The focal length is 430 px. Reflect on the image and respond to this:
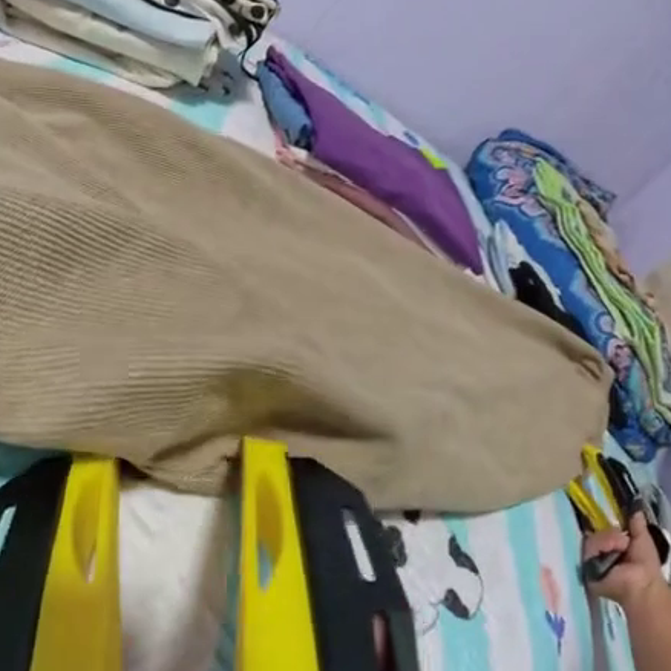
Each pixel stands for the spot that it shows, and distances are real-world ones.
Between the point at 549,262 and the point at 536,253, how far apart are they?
0.175 feet

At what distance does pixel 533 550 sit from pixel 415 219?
0.439 meters

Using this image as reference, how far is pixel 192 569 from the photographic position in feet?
0.528

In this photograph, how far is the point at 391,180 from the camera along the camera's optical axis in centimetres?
58.9

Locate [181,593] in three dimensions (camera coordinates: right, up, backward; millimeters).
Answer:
(-60, -108, -150)

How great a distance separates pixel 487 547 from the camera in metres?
0.361

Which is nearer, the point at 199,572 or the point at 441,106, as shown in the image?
the point at 199,572

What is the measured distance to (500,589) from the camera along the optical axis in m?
0.338

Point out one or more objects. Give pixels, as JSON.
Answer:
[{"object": "beige pants", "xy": [55, 259]}]

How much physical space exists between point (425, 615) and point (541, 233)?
4.170ft

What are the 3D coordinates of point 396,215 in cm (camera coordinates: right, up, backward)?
(8.9, 16.6, -61.1)

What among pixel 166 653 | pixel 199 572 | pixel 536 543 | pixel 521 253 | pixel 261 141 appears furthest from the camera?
pixel 521 253

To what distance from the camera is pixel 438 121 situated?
1.593 metres

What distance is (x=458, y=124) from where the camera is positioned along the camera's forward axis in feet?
5.288

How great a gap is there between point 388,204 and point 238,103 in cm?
25.9

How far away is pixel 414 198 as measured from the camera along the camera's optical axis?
0.609 m

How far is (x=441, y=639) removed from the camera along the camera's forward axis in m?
0.249

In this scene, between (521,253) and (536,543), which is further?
(521,253)
